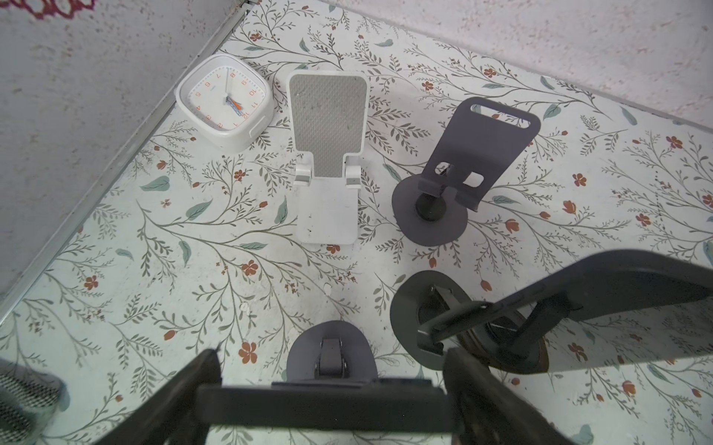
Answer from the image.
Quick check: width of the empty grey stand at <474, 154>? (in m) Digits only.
0.060
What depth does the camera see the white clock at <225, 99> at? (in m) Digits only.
0.287
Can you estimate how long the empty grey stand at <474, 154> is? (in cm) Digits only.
14.2
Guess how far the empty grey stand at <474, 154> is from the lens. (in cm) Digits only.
20.1
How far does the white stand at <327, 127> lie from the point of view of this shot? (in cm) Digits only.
21.3
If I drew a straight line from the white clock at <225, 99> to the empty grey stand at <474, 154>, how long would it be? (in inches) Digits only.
10.5
